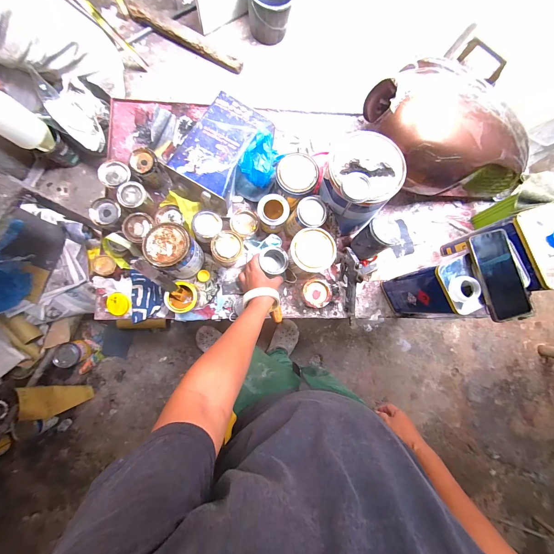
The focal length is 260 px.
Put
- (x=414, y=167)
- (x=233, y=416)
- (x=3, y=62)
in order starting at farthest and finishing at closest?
(x=3, y=62), (x=414, y=167), (x=233, y=416)

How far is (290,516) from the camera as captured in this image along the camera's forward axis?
222 millimetres

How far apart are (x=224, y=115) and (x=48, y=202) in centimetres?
57.0

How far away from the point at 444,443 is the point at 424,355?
1.600ft

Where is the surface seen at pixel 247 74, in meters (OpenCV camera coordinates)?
(-0.175, -1.217, 1.561)

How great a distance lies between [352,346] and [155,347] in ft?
3.40

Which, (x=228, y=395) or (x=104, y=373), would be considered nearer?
(x=228, y=395)

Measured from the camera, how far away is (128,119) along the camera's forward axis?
2.434 ft

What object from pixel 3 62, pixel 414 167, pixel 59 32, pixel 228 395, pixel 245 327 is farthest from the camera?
pixel 59 32

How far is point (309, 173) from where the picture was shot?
0.63 meters

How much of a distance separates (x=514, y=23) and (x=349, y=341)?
5.140 feet

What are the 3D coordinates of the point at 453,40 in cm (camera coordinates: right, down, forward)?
(85.9, -115.0, 124.6)

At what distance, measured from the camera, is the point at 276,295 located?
60.8cm

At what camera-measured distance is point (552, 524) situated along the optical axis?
1.40 metres

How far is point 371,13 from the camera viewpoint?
4.738 feet

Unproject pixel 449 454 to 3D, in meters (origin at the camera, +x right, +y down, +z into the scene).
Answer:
(0.944, 0.970, 1.416)

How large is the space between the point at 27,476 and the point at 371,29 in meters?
2.91

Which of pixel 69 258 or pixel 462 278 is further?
pixel 69 258

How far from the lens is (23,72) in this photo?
4.008 ft

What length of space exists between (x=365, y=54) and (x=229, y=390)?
1870 millimetres

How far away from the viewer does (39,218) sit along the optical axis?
1072 mm

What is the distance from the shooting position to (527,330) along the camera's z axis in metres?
1.50

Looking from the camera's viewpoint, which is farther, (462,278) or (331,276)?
(331,276)
